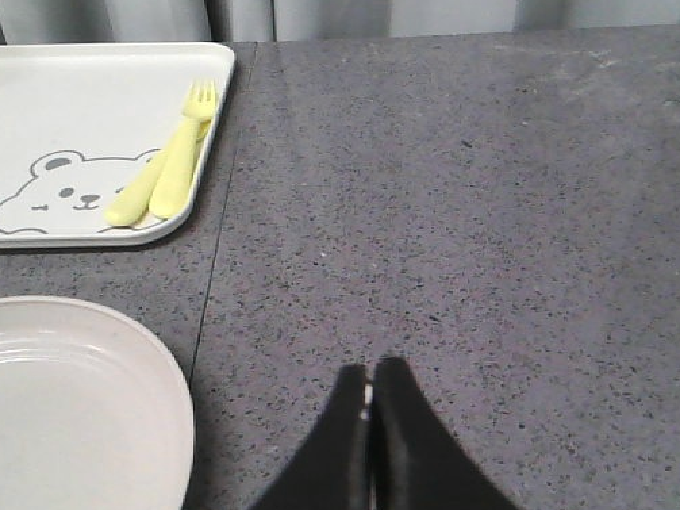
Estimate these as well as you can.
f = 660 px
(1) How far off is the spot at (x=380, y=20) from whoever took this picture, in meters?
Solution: I'd say 0.633 meters.
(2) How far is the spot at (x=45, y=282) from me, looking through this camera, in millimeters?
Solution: Approximately 393 millimeters.
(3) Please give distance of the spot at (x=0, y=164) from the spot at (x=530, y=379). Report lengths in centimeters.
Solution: Straight line: 38.6 centimeters.
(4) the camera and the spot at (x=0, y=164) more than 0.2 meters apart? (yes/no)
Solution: yes
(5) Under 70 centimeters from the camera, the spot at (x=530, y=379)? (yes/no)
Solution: yes
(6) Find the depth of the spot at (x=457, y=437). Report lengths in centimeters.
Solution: 30.1 centimeters, roughly.
